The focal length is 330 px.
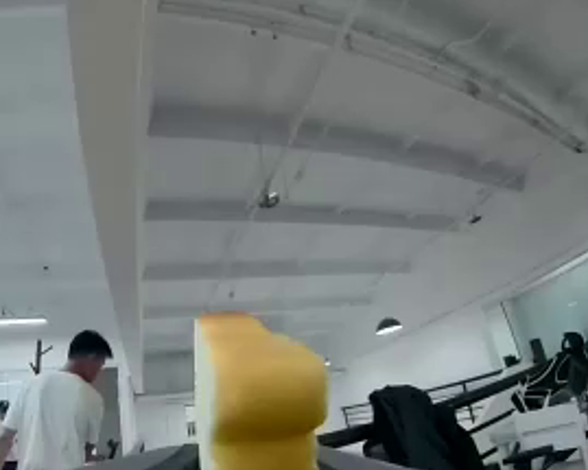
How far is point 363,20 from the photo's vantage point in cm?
233.6

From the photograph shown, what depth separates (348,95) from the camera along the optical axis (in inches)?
128.01

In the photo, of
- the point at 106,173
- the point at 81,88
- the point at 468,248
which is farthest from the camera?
the point at 468,248

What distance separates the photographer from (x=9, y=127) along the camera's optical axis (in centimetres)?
232.6

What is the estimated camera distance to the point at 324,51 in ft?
9.03

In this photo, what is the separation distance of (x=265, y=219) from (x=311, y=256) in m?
1.85

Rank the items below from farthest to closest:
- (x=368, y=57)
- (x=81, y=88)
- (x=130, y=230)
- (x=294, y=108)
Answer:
(x=294, y=108), (x=368, y=57), (x=130, y=230), (x=81, y=88)

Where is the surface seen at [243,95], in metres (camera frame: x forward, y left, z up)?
(2.965, 0.430, 1.297)

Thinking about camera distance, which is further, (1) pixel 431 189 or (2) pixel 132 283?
(1) pixel 431 189

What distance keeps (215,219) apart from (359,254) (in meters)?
3.36

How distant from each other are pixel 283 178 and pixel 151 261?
8.418 ft

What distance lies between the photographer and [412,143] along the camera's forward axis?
4.04 meters

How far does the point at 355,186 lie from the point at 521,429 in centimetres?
372.3

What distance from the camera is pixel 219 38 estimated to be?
240.7 cm

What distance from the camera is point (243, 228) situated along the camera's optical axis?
15.920 ft

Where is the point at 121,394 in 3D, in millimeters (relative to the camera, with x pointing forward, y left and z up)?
(5224, 3245, -3010)

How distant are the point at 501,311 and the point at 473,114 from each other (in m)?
5.07

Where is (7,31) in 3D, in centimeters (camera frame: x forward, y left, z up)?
(170.2, 195.0, 158.4)

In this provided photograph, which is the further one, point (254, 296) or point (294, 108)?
point (254, 296)

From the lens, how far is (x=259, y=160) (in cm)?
382.9

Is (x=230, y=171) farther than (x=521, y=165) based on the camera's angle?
No

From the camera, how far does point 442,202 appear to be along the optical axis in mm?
5727

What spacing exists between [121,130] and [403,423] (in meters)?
1.74
